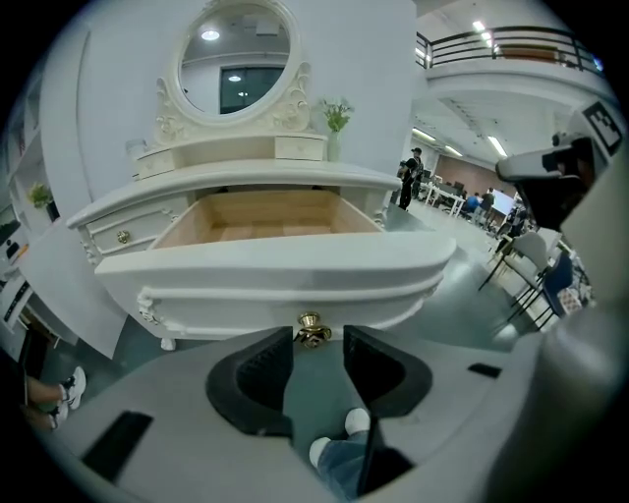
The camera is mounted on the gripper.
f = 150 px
Depth reading at the spot at pixel <315, 280> (metres)? Tell me briefly. Along the camera's viewing axis, the spot at pixel <315, 280> is 0.094 m out.
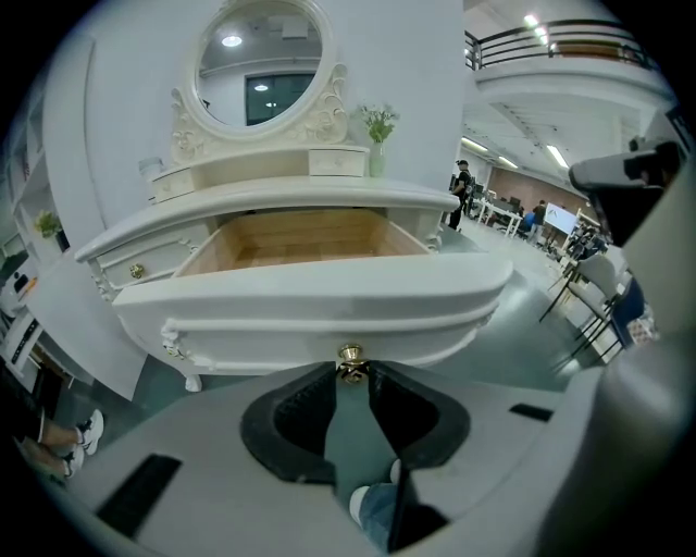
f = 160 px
Depth reading at the spot at pixel <407, 172> (metres)? Tell me briefly. Along the camera's viewing axis, the spot at pixel <407, 172> is 0.630 m out.
